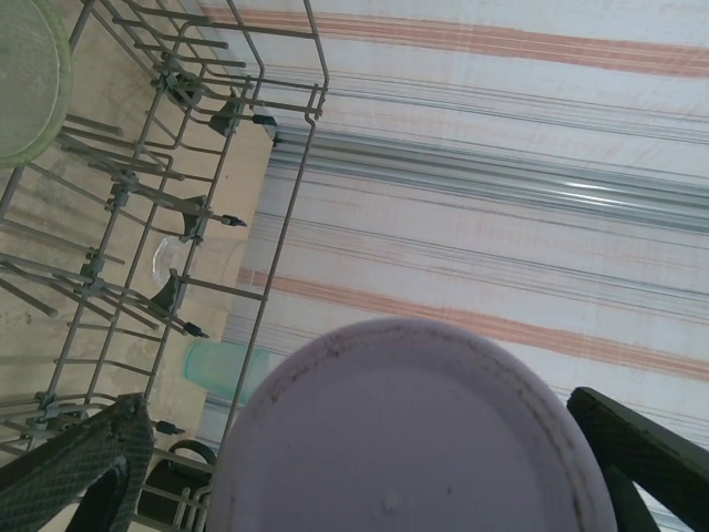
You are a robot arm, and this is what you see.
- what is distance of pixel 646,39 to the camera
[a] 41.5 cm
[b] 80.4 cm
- [a]
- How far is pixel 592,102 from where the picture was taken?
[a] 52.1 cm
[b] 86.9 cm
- [a]
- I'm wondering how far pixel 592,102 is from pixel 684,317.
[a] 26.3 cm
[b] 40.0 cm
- [b]
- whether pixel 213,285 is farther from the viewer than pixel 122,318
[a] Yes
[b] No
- [b]
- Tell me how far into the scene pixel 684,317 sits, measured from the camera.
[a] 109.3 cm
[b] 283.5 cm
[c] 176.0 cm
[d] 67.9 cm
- [d]
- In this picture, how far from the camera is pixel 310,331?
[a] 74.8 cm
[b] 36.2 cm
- [a]
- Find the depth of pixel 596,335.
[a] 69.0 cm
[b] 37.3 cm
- [a]
